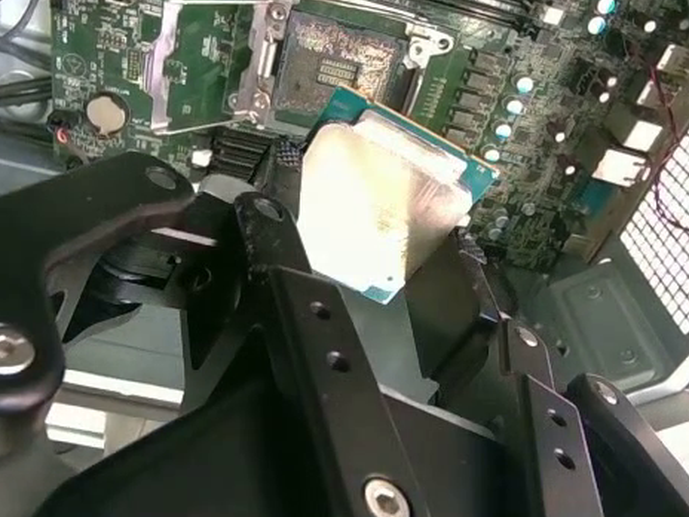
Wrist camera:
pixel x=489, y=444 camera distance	9 cm
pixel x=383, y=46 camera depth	29 cm
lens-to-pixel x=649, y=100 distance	29 cm
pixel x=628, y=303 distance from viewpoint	29 cm
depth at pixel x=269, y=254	10 cm
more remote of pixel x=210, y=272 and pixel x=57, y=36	pixel x=57, y=36
